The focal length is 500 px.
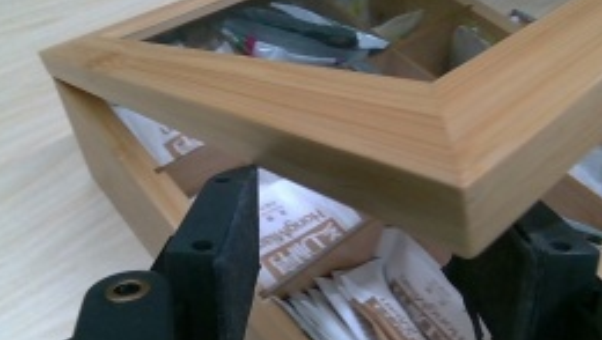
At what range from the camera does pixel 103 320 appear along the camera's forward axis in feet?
0.212

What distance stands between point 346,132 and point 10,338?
0.717 ft

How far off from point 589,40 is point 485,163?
0.046 metres

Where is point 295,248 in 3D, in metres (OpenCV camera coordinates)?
(-0.002, 0.033, 0.211)

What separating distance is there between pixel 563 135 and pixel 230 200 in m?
0.058

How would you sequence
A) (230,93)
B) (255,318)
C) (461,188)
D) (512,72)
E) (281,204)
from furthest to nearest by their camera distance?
(281,204), (255,318), (230,93), (512,72), (461,188)

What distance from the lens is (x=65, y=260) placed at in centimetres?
25.8

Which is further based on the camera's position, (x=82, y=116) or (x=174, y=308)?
(x=82, y=116)

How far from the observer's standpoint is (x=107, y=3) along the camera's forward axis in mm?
403

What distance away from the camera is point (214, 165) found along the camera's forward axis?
0.228 m

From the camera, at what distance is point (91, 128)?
224 mm

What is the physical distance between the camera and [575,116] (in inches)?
3.22

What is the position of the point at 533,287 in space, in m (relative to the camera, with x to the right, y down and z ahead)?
(0.035, 0.018, 0.074)

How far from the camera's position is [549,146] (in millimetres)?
79

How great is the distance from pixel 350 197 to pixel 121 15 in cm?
36.0

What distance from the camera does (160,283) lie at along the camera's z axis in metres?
0.071

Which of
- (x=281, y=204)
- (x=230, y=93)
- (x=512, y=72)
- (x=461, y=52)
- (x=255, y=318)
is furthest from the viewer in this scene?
(x=461, y=52)

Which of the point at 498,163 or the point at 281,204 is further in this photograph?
the point at 281,204

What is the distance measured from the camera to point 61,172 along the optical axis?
0.964 ft

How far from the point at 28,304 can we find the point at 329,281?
5.92 inches

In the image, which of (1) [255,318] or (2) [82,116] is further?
(2) [82,116]

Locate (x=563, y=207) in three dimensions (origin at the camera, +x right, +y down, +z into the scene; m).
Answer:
(0.120, 0.017, 0.224)

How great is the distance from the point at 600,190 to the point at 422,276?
0.368 feet
